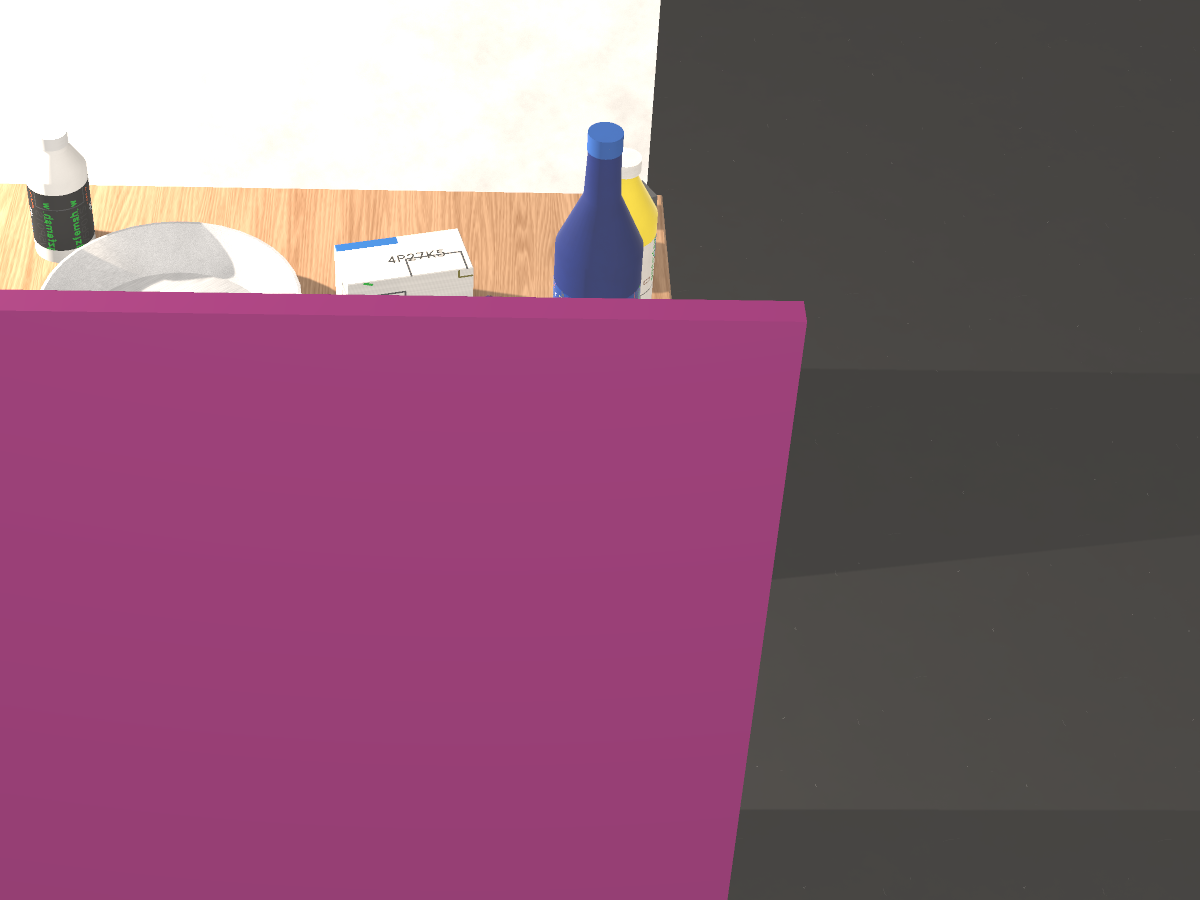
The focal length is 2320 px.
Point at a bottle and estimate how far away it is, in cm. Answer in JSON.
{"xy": [58, 194], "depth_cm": 218.2}
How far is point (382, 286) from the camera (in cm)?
213.2
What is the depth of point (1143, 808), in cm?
293.6
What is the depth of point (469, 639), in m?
1.591
